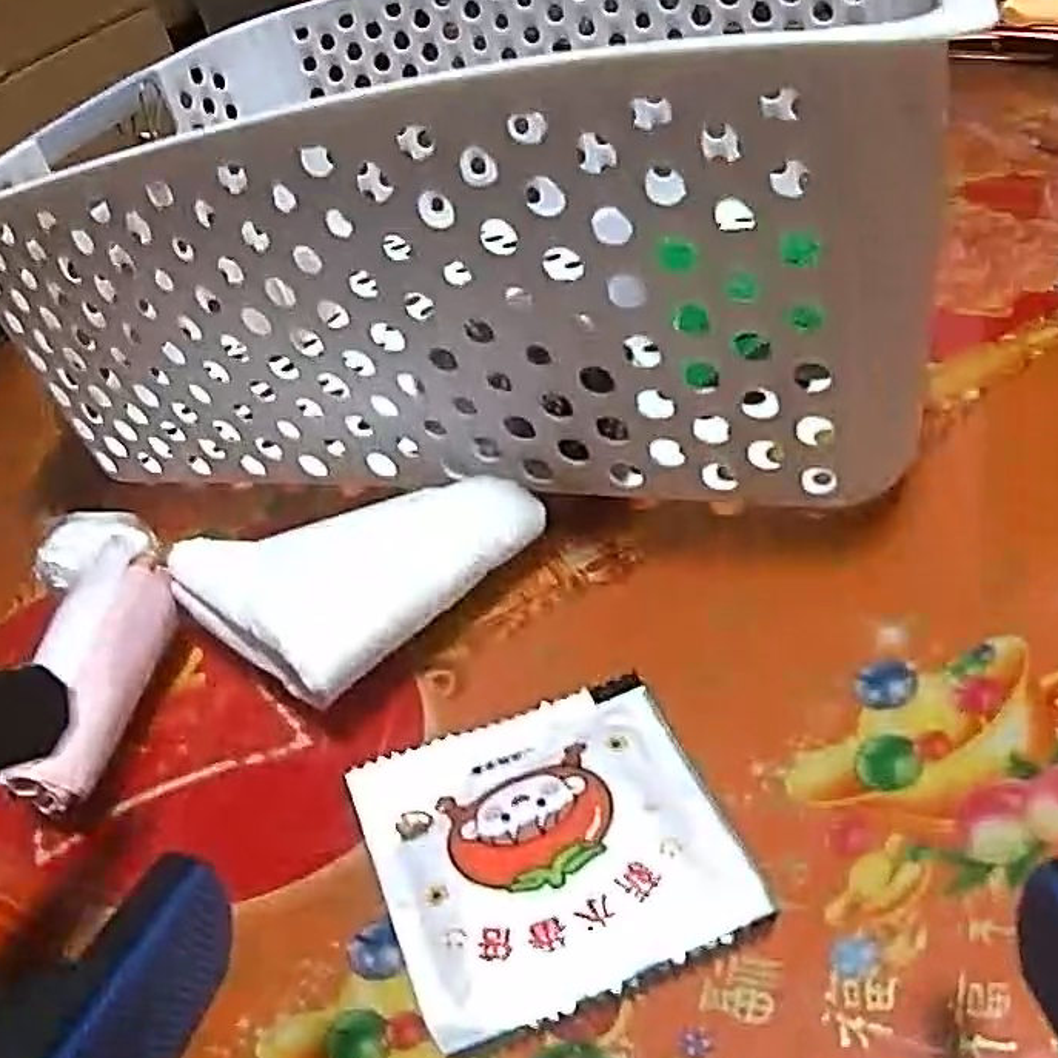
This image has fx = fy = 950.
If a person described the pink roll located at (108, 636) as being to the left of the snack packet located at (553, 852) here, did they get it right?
yes
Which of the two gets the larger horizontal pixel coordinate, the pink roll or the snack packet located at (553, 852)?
the snack packet
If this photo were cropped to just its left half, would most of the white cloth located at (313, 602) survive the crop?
yes
